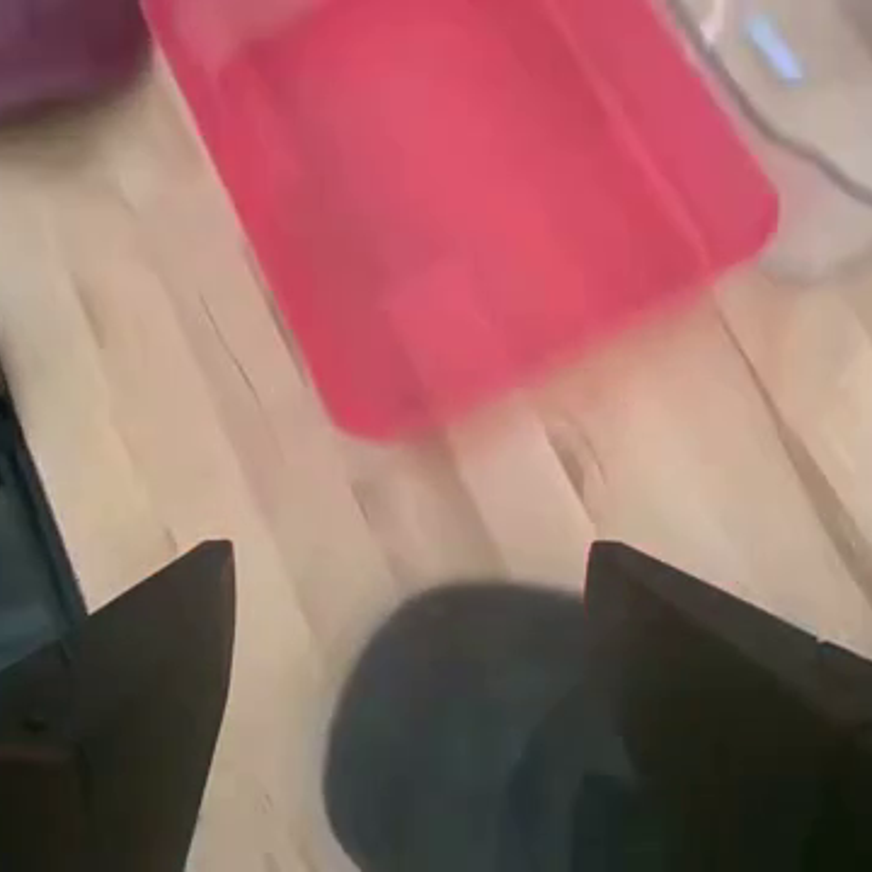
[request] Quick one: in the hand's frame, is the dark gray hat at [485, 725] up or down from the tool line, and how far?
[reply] down by 17.1 cm
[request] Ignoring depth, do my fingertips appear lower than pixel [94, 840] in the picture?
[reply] no
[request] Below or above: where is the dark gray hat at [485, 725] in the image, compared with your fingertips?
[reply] below
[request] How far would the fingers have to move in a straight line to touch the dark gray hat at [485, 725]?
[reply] approx 24.4 cm
